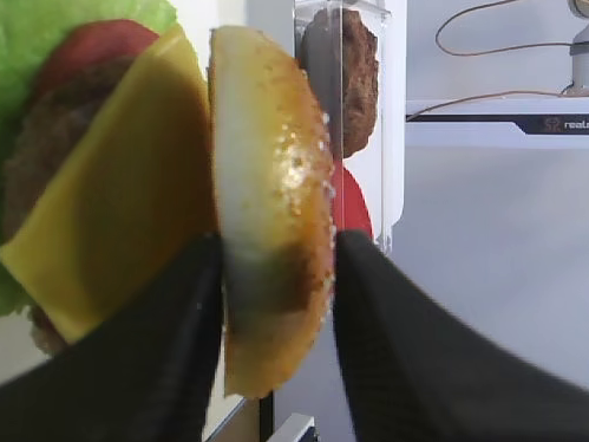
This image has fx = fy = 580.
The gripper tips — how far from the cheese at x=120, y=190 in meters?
about 0.044 m
